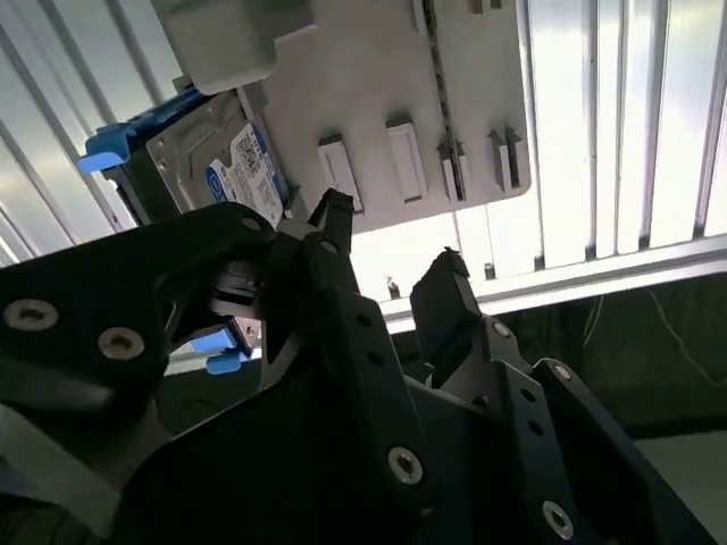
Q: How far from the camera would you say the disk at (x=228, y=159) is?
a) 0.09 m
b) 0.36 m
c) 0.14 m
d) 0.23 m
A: d
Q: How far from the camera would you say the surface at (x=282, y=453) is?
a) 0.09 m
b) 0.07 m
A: b
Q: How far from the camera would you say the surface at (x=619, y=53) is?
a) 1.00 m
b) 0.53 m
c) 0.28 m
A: c
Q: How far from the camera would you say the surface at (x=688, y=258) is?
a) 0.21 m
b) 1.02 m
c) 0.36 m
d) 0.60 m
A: c
